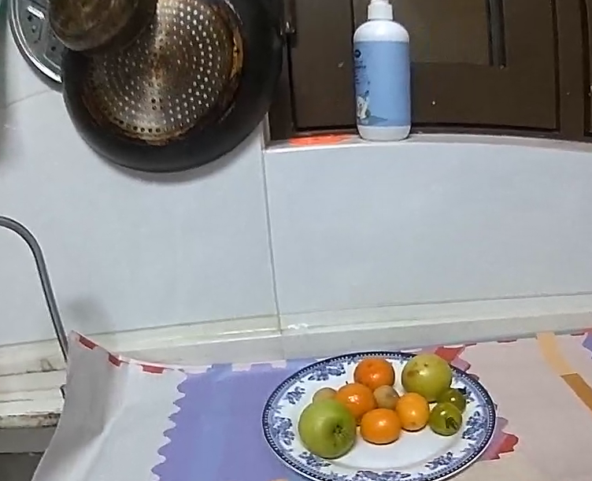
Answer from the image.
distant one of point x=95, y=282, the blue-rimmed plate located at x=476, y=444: point x=95, y=282
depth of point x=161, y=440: 16.8 inches
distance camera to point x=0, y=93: 18.5 inches
